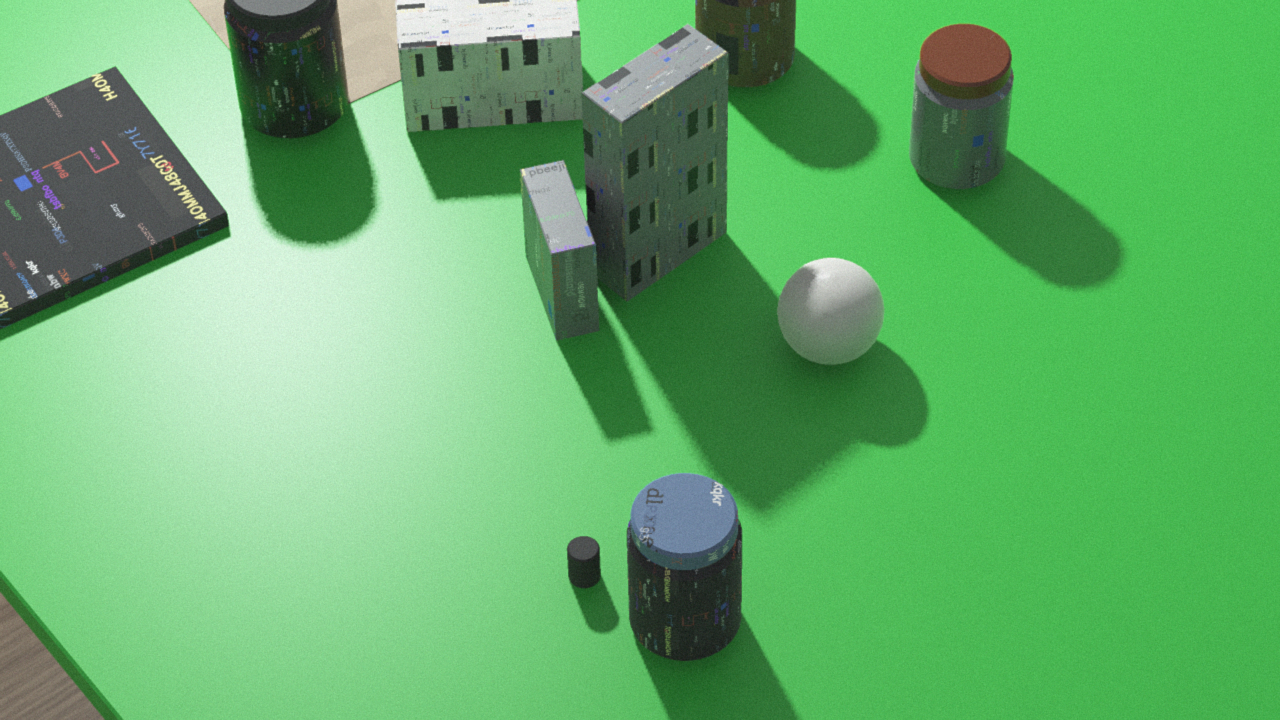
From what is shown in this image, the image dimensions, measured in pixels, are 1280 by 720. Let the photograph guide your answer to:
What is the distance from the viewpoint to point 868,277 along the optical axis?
6.334ft

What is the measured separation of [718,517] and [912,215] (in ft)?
1.21

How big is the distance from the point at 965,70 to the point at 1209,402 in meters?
0.26

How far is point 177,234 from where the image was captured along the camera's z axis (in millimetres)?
2024

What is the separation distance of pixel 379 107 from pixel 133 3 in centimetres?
20.8

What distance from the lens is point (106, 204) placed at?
2042 millimetres

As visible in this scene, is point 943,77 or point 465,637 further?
point 943,77

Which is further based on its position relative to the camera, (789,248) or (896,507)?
(789,248)

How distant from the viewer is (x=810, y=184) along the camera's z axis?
2061mm

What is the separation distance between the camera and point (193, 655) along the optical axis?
5.973 ft

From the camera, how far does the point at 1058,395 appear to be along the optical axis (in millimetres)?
1939

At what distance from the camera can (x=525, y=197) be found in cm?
196.4

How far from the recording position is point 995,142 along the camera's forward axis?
2.03 meters

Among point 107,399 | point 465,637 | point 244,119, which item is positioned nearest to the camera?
point 465,637

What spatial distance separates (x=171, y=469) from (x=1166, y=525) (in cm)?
60.7

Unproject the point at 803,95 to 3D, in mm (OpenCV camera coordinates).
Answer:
(111, -180, 2116)

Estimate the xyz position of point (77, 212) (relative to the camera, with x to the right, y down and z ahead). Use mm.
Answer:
(-369, -97, 2037)
